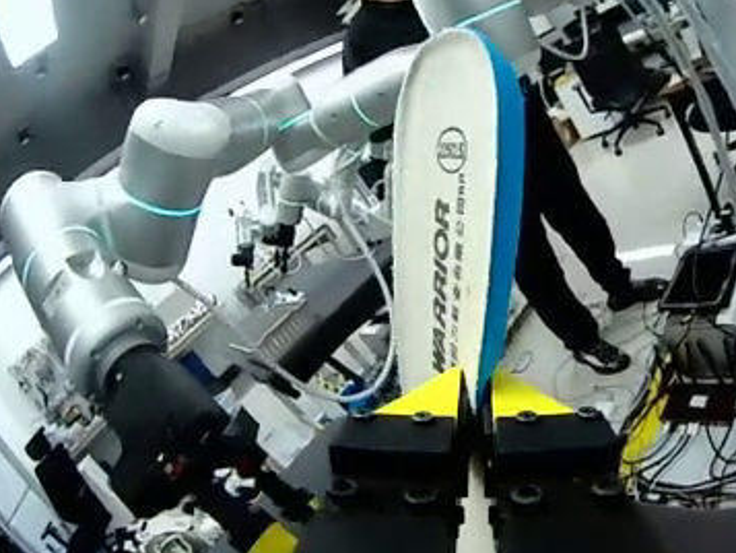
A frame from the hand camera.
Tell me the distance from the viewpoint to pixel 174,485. 25.5 centimeters.
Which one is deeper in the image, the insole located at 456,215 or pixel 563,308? Pixel 563,308.
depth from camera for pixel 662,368 98.6 centimeters.
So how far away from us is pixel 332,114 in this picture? 57.6 centimeters.
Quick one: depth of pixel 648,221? 192.2 centimeters.
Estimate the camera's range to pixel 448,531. 6.5 centimeters.
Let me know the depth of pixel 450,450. 7.9 centimeters.
